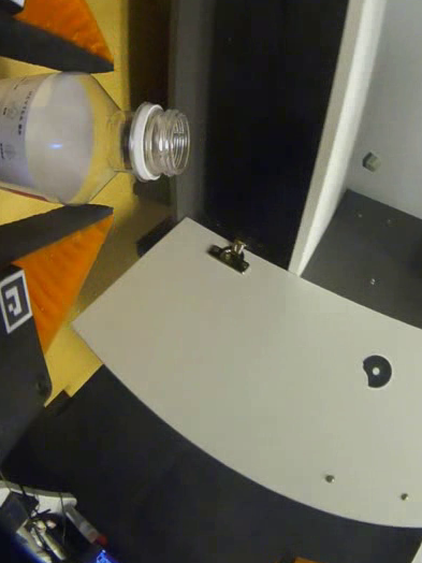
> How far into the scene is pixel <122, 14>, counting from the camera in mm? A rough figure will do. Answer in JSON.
{"estimate_mm": 301}
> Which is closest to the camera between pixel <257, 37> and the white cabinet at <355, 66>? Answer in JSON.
{"estimate": "white cabinet at <355, 66>"}
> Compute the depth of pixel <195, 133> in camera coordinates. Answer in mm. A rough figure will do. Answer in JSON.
{"estimate_mm": 371}
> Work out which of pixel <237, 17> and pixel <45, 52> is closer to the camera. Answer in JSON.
{"estimate": "pixel <45, 52>"}
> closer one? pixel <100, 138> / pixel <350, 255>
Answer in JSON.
{"estimate": "pixel <100, 138>"}
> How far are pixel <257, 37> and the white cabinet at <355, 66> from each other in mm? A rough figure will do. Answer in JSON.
{"estimate_mm": 208}
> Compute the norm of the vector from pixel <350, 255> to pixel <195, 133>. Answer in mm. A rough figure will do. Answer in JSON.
{"estimate_mm": 301}
